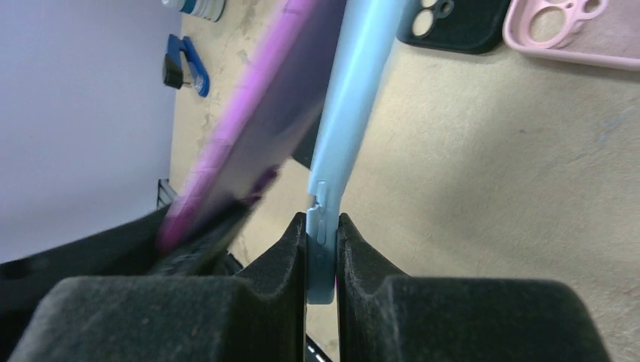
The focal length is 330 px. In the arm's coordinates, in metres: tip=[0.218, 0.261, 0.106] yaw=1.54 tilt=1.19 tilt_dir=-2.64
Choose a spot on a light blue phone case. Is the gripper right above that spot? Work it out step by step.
Light blue phone case: at (372, 15)
Spot straight below the gripper: (440, 213)
Gap right in the image ≈ 0.060 m (measured parallel to the ground, though from here the point appears left of the landing spot)
Gap up in the image ≈ 0.058 m
Image right, in the arm's axes = (cos(yaw), sin(yaw)) = (cos(1.54), sin(1.54)) = (0.031, 1.000)
Image up, in the arm's axes = (-sin(yaw), cos(yaw)) = (-1.000, 0.031)
Move = gap right × image right + gap up × image up = 0.060 × (0.031, 1.000) + 0.058 × (-1.000, 0.031) = (-0.056, 0.062) m
Target = tip + move = (0.218, 0.261) + (-0.056, 0.062) = (0.162, 0.323) m
Distance to move = √((-0.056)² + 0.062²) = 0.084 m
Lined up (within 0.02 m)? 0.084 ≥ 0.02, so no
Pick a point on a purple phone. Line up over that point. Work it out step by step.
Purple phone: at (274, 109)
Spot straight below the gripper: (440, 213)
Gap right in the image ≈ 0.023 m (measured parallel to the ground, though from here the point appears left of the landing spot)
Gap up in the image ≈ 0.039 m
Image right, in the arm's axes = (cos(yaw), sin(yaw)) = (cos(1.54), sin(1.54)) = (0.031, 1.000)
Image up, in the arm's axes = (-sin(yaw), cos(yaw)) = (-1.000, 0.031)
Move = gap right × image right + gap up × image up = 0.023 × (0.031, 1.000) + 0.039 × (-1.000, 0.031) = (-0.038, 0.024) m
Target = tip + move = (0.218, 0.261) + (-0.038, 0.024) = (0.180, 0.285) m
Distance to move = √((-0.038)² + 0.024²) = 0.045 m
Lined up already (within 0.02 m)? 0.045 ≥ 0.02, so no
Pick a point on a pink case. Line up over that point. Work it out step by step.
Pink case: at (596, 41)
Spot straight below the gripper: (440, 213)
Gap right in the image ≈ 0.082 m
Gap up in the image ≈ 0.081 m
Image right, in the arm's axes = (cos(yaw), sin(yaw)) = (cos(1.54), sin(1.54)) = (0.031, 1.000)
Image up, in the arm's axes = (-sin(yaw), cos(yaw)) = (-1.000, 0.031)
Move = gap right × image right + gap up × image up = 0.082 × (0.031, 1.000) + 0.081 × (-1.000, 0.031) = (-0.078, 0.085) m
Target = tip + move = (0.218, 0.261) + (-0.078, 0.085) = (0.140, 0.346) m
Distance to move = √((-0.078)² + 0.085²) = 0.115 m
Lined up already (within 0.02 m)? 0.115 ≥ 0.02, so no
